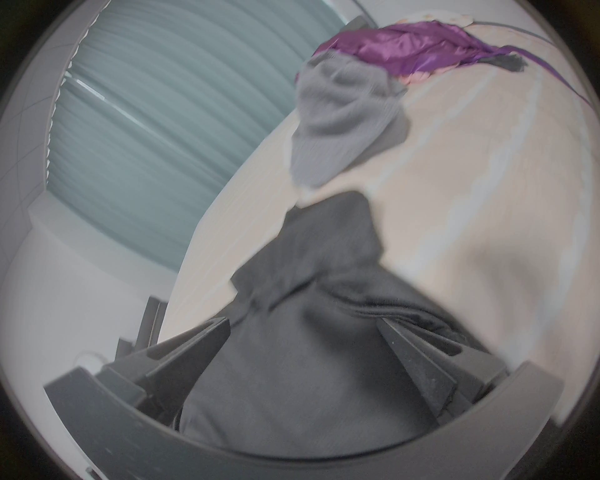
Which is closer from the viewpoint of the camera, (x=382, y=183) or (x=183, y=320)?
(x=382, y=183)

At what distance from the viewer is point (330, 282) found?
0.371 feet

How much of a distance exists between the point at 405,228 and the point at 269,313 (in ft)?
0.441

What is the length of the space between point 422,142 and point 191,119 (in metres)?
1.535

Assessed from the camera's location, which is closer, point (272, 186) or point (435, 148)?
point (435, 148)

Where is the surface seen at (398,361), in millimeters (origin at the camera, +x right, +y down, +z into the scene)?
(50, 61, 62)

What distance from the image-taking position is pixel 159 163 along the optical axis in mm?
1084

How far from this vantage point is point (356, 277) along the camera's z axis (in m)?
0.102

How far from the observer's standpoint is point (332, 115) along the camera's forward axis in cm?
14.3

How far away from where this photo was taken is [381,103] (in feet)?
0.375

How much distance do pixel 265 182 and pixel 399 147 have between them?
0.298 m

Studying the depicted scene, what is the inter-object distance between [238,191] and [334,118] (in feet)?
1.630

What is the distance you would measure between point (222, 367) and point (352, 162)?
28.8 cm

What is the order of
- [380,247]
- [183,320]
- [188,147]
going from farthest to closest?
[188,147]
[183,320]
[380,247]

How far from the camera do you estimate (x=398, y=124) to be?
12.0cm

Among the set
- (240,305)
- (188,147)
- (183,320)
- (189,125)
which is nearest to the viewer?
(240,305)

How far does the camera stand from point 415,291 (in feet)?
0.247

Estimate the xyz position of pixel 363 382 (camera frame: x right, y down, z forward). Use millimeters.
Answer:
(34, 75, 65)

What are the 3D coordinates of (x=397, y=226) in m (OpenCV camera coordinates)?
(0.070, -0.010, 0.106)

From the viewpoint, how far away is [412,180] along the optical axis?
111mm

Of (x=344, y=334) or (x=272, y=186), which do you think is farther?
(x=272, y=186)

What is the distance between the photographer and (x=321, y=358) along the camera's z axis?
9.1 centimetres

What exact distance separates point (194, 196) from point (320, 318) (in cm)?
172.6
